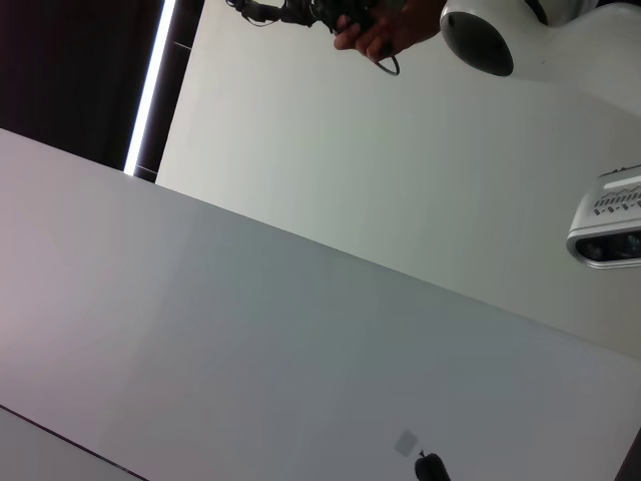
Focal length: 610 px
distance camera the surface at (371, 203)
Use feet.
Maybe 7.7ft.
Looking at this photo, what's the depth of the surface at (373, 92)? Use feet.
About 7.8ft from the camera.
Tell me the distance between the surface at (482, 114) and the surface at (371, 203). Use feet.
approx 1.7ft
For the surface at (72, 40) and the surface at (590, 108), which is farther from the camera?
That's the surface at (72, 40).
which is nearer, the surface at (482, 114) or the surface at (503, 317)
The closer one is the surface at (503, 317).
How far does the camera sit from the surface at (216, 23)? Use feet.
Roughly 8.5ft from the viewpoint.
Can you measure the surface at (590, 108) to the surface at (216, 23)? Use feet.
Just about 5.0ft.
